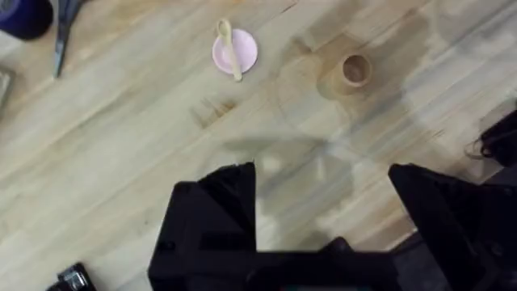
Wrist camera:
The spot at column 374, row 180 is 0 millimetres above the tabletop.
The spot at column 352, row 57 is 50 millimetres above the tabletop.
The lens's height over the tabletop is 518 millimetres.
